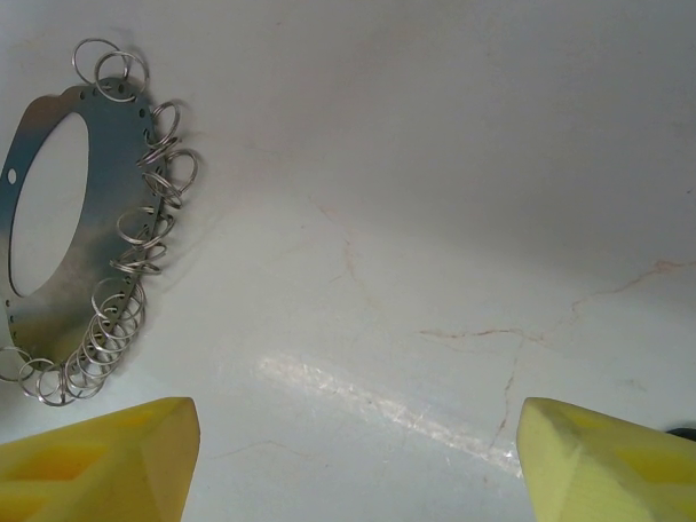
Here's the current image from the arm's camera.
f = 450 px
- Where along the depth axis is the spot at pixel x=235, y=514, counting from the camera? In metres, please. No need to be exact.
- roughly 0.21 metres
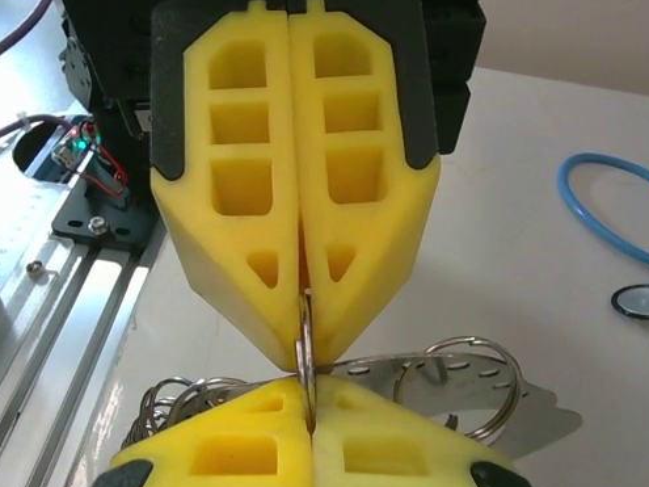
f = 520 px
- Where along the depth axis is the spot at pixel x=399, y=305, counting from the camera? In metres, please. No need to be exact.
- roughly 0.37 metres
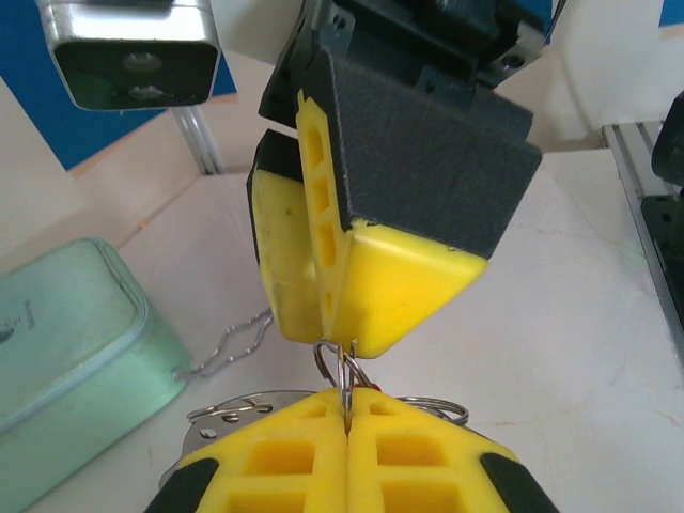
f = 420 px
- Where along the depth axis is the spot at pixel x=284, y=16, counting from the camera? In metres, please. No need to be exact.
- roughly 0.13 metres
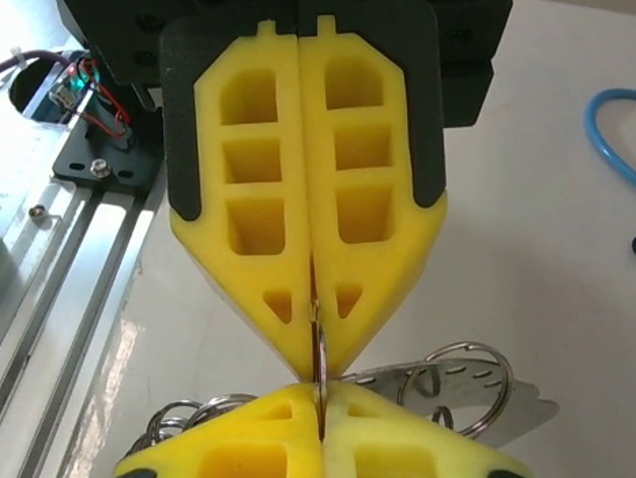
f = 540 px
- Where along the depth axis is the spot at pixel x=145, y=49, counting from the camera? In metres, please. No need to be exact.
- roughly 0.13 metres
